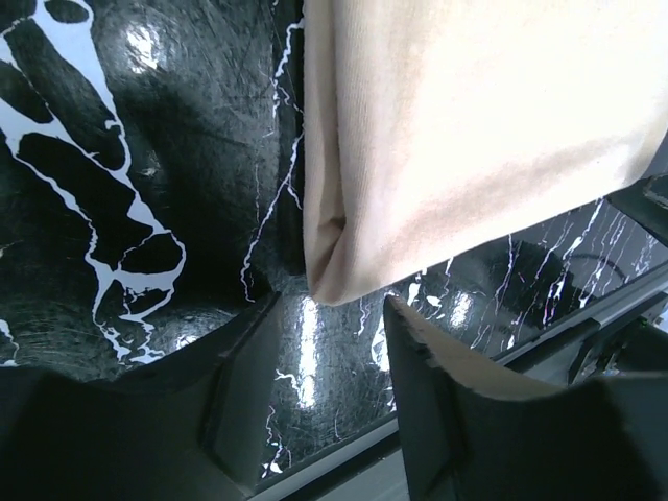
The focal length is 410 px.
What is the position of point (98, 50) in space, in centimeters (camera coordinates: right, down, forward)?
(-5.3, -4.6, 9.0)

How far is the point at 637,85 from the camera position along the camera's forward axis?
21.0cm

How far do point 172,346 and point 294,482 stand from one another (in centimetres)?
13.3

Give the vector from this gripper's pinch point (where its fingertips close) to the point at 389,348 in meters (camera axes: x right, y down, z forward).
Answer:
(0.020, 0.013, -0.011)

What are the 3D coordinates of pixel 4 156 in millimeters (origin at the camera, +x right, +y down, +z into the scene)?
(-73, -22, 89)

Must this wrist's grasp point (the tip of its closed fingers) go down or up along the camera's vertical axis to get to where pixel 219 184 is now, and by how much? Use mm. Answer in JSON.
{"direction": "up", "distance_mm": 40}

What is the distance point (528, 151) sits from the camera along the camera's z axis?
0.18 metres

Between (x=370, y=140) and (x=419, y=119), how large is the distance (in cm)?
2.3

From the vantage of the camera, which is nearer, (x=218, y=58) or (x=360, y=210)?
(x=218, y=58)

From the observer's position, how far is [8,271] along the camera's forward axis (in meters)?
0.10

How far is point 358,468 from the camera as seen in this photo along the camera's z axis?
10.04 inches

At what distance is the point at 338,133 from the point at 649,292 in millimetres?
515

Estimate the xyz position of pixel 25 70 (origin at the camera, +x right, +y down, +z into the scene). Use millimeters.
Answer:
(-65, -39, 85)

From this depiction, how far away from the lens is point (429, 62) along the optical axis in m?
0.13

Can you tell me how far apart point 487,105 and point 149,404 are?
0.510 ft

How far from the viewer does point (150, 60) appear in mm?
96

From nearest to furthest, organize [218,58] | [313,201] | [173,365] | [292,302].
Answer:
[173,365], [218,58], [313,201], [292,302]

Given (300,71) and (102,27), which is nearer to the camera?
(102,27)

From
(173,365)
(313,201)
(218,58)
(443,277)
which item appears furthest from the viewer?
(443,277)

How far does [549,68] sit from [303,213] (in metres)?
0.12

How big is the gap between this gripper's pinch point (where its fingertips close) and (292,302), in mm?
17

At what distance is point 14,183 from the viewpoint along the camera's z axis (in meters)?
0.09

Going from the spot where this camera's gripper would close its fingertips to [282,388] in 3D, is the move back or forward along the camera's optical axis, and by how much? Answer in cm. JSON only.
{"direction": "forward", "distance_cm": 2.8}

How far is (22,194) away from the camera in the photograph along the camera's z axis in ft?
0.31

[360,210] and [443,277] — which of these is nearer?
[360,210]

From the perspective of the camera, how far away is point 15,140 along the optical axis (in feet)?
0.29

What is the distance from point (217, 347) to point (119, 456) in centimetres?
4.6
